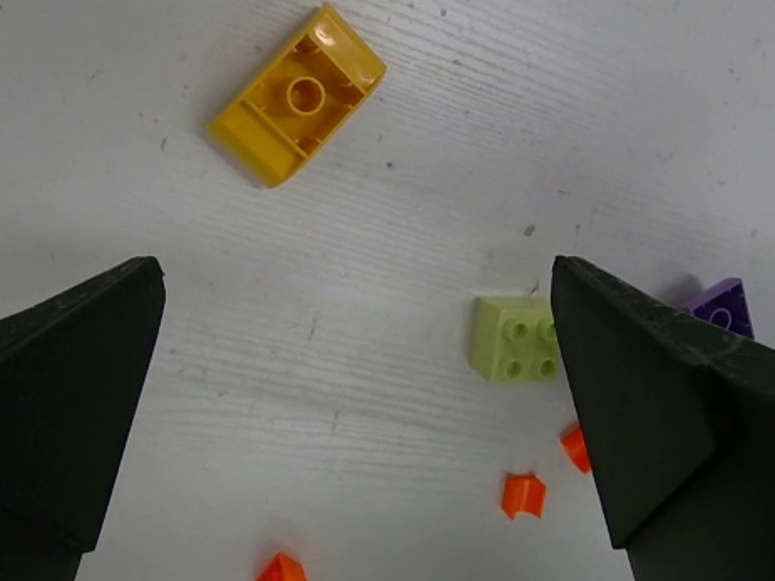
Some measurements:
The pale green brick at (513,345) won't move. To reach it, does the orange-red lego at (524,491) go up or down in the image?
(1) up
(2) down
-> (1) up
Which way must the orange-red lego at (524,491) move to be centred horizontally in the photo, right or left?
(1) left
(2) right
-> (1) left
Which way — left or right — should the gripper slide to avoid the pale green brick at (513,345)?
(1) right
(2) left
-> (2) left
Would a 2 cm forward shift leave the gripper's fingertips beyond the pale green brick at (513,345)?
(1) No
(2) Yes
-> (1) No
